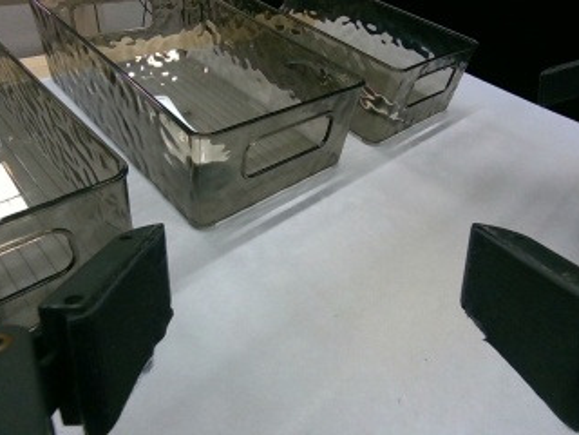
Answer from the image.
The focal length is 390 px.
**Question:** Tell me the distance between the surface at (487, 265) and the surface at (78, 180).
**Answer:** 24.9 cm

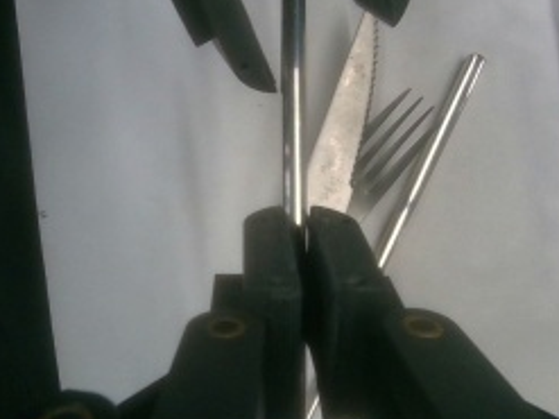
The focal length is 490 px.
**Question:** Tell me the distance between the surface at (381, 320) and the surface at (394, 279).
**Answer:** 13.1 cm

